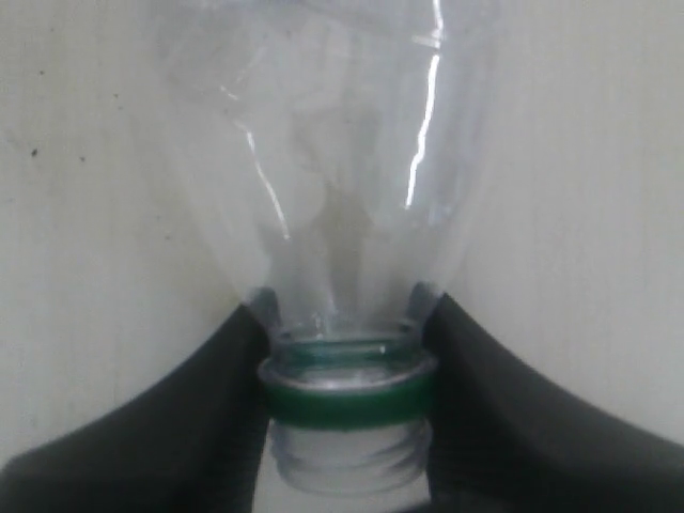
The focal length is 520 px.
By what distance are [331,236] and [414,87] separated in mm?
43

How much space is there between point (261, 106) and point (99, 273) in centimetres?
6.0

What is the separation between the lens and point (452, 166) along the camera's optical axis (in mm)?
135

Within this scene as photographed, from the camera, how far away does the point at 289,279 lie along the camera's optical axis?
0.445ft

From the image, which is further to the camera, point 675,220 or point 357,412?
point 675,220

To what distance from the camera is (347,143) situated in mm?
134

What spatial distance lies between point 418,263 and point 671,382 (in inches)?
2.74

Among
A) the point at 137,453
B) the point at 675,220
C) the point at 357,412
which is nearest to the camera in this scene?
the point at 137,453

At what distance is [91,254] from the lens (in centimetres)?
13.8

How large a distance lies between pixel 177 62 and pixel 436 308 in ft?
0.29

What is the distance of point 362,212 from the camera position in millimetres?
135

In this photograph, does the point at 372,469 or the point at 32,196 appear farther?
the point at 32,196

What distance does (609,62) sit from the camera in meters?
0.13

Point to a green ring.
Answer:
[348,397]

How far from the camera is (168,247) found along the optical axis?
0.14 meters

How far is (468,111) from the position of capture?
0.13 metres

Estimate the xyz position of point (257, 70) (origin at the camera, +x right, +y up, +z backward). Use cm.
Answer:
(-2.1, 4.2, -13.5)

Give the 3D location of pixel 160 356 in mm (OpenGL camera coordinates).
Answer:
(-47, -32, -138)
